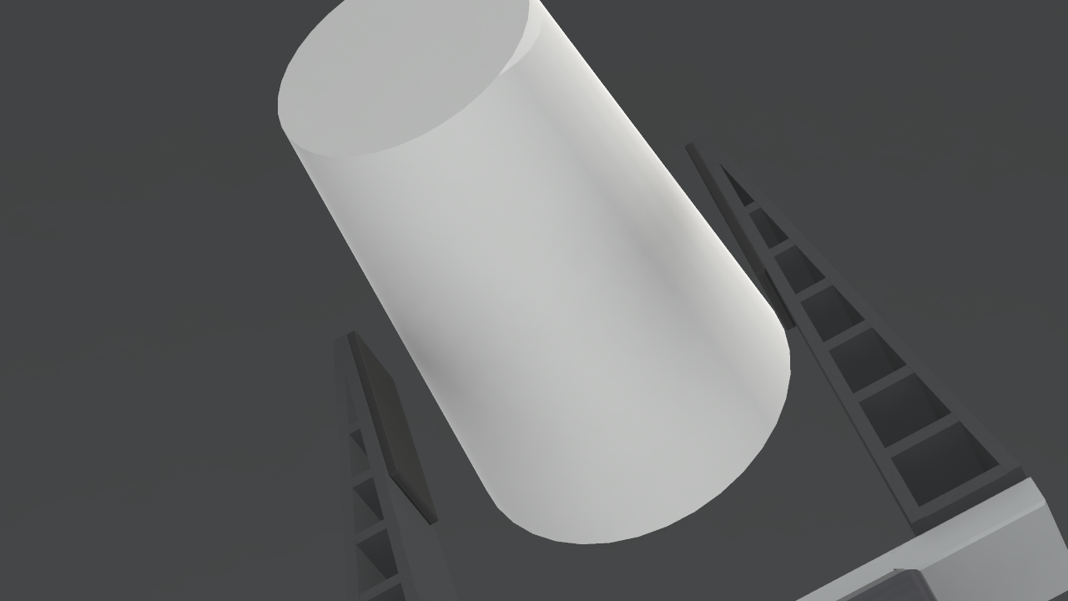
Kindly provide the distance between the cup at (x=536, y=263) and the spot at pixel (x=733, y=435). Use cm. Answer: That's roughly 6.8 centimeters.
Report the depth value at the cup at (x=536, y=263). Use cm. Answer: The cup at (x=536, y=263) sits about 38.0 centimeters away.
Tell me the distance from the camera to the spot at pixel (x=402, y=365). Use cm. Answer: 189.4 centimeters.
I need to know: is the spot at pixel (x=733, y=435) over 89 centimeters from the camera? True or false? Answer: false
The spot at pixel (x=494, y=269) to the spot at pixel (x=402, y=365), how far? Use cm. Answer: Looks like 152.1 centimeters.
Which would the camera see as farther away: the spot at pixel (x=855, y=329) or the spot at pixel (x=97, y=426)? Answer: The spot at pixel (x=97, y=426) is deeper.
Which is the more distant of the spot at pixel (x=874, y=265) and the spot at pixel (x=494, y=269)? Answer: That would be the spot at pixel (x=874, y=265).
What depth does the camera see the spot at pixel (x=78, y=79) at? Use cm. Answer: Estimated at 229.5 centimeters.
